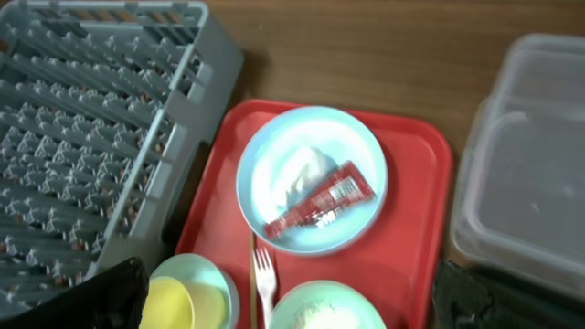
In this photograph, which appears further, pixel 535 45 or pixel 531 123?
pixel 531 123

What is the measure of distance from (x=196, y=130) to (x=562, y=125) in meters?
0.430

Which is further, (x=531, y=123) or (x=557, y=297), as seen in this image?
(x=531, y=123)

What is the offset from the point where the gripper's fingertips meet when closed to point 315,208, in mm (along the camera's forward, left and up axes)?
(248, -30, -17)

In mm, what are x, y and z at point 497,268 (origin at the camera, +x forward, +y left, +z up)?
(292, -207, -104)

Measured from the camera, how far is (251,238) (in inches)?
14.57

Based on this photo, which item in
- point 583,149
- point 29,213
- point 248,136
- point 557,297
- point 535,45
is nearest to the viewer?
point 535,45

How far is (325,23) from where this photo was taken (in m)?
0.451

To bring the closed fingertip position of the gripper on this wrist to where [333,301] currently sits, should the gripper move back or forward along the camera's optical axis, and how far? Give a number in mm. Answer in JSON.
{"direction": "forward", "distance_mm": 210}

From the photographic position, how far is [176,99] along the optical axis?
1.201 ft

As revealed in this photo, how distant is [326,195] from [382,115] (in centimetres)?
11.9

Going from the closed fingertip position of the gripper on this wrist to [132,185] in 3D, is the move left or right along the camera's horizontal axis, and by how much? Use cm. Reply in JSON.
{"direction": "left", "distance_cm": 17.8}

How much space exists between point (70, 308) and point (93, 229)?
1.493 feet

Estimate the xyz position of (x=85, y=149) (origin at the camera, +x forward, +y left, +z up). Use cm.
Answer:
(49.4, 34.3, 2.4)

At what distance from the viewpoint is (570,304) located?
0.875ft

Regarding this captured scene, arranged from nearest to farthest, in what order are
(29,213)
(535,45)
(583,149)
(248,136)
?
(535,45) < (583,149) < (248,136) < (29,213)

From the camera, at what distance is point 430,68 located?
1.247ft

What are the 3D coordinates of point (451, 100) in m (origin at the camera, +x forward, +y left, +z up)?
(0.360, -0.197, 0.078)

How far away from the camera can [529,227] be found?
29.5cm

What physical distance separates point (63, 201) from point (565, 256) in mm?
657

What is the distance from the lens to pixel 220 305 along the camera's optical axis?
313 millimetres

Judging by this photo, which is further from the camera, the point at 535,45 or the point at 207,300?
the point at 207,300

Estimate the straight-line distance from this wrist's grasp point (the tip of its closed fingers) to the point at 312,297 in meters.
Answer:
0.234

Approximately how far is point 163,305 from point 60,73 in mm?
491

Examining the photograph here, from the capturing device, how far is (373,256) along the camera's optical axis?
0.328m

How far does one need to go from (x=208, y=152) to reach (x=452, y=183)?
321mm

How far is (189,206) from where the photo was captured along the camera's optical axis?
418 mm
